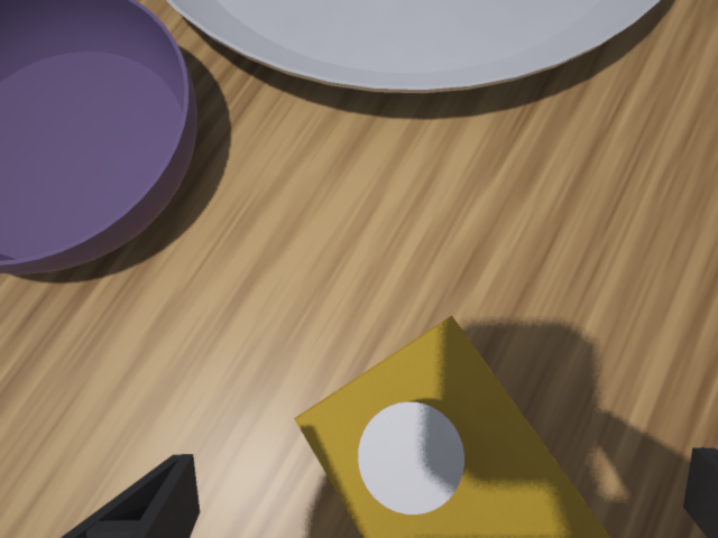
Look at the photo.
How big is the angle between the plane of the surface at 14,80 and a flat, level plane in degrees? 1
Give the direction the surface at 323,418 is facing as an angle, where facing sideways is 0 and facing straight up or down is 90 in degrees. 90
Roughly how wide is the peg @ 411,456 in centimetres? 2.1
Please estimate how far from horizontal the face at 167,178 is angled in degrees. 87
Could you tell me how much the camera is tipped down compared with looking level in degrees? 72
